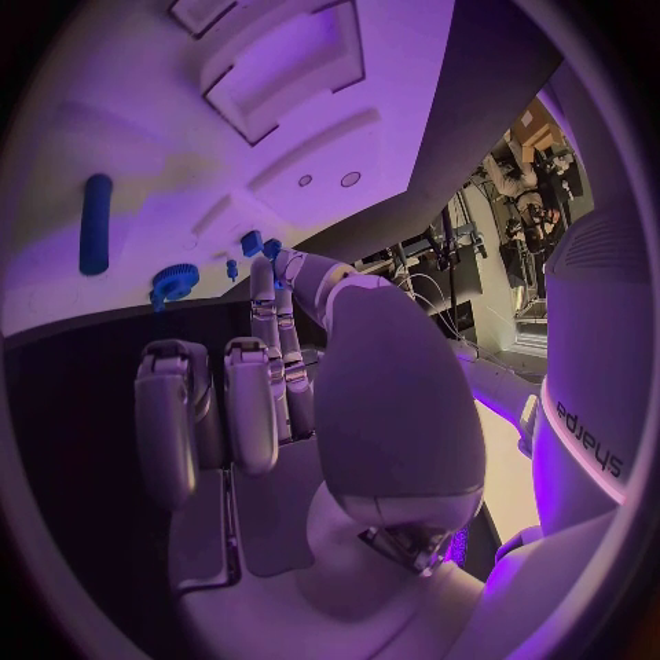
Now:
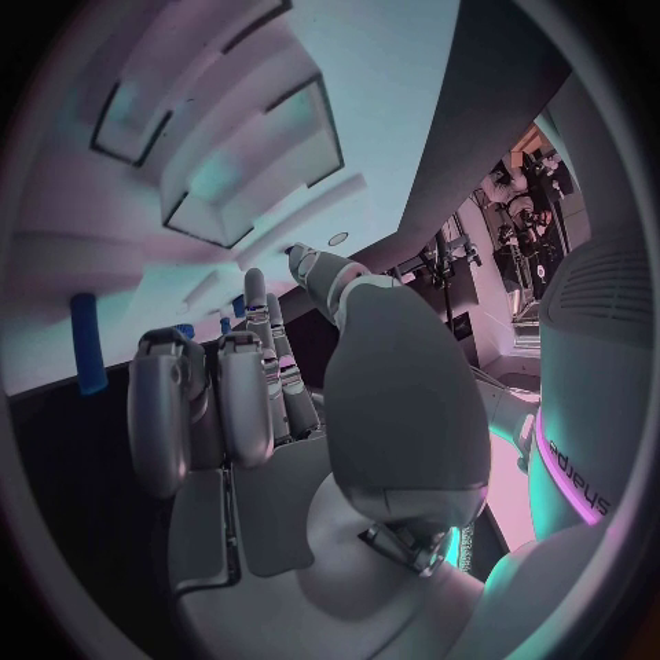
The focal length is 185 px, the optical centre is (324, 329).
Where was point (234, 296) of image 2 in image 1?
[244, 231]
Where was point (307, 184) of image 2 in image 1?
[331, 90]
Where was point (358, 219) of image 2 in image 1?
[371, 160]
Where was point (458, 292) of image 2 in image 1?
[462, 280]
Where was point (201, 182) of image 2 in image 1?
[244, 62]
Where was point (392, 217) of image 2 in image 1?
[402, 172]
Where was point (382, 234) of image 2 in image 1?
[392, 191]
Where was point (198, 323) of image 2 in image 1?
[204, 267]
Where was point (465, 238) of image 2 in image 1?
[472, 226]
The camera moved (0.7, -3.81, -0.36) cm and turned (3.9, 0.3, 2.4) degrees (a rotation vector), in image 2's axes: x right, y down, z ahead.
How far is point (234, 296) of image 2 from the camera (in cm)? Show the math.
Match in image 1: (244, 231)
Lens distortion: too large to triangulate
Depth ≈ 18.5 cm
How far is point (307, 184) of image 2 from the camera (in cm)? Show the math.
Match in image 1: (331, 90)
Lens distortion: too large to triangulate
Depth ≈ 7.2 cm
